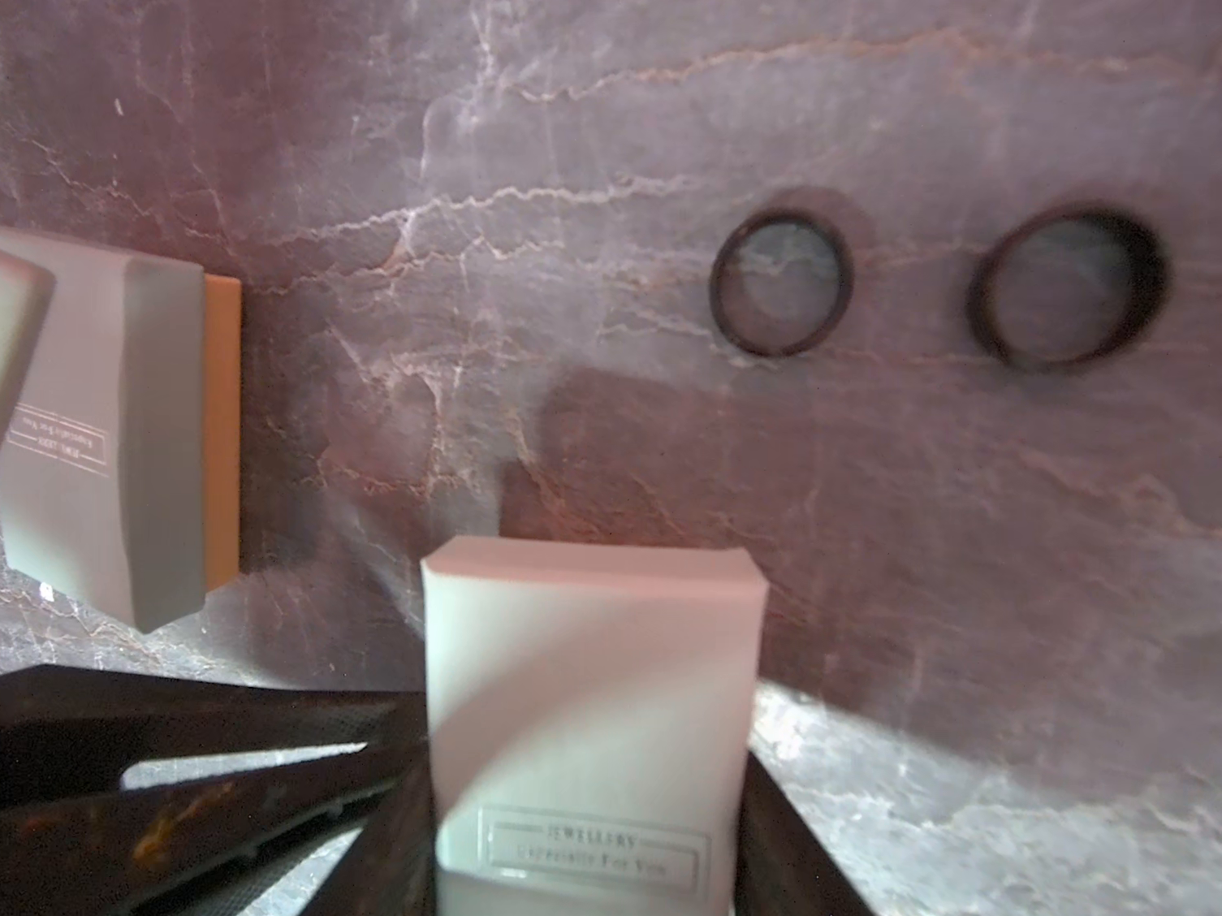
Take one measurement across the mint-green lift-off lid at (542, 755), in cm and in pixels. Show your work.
Real span ~ 4.7 cm
Edges: (430, 755), (745, 755)
Span in the image = 745 - 430 = 315 px
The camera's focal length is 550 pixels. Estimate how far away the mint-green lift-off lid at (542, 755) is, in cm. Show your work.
Depth = focal length * real span / span in the image = 550 * 4.7 / 315 = 8.2 cm
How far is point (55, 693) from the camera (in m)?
0.099
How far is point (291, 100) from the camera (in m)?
0.123
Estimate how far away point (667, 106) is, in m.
0.100
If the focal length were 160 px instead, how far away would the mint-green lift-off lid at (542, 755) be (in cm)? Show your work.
Depth = focal length * real span / span in the image = 160 * 4.7 / 315 = 2.4 cm
